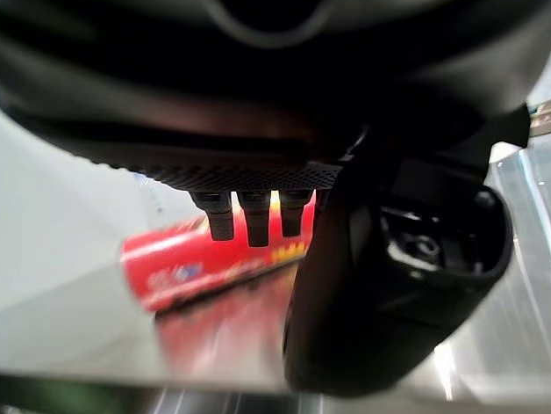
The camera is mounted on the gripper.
Query: Looking at this photo, what's the depth of the spot at pixel [311, 355]? Round it. Answer in a sentence.
Result: The camera is 7 centimetres from the spot at pixel [311, 355].
Query: I want to know how far the spot at pixel [269, 177] is from the camera. Round it. Tell me briefly.
Result: About 7 centimetres from the camera.
Query: What's the depth to the spot at pixel [280, 352]? Round it. Answer in a sentence.
Result: I'd say 13 centimetres.
Query: Pick the nearer of the spot at pixel [153, 168] and the spot at pixel [522, 259]. Tell me briefly.
Result: The spot at pixel [153, 168], I think.
Query: From the camera's point of view, which is nearer: the spot at pixel [90, 73] or the spot at pixel [526, 276]? Tell me briefly.
Result: The spot at pixel [90, 73], by the look of it.
Query: I need the actual distance from the spot at pixel [269, 177] to the spot at pixel [153, 168], not the on-screen one. Round it. Tell me briefly.
Result: Roughly 3 centimetres.
Query: Straight-line distance, the spot at pixel [90, 73] to the spot at pixel [280, 352]? Round it. Tell me briefly.
Result: Approximately 13 centimetres.
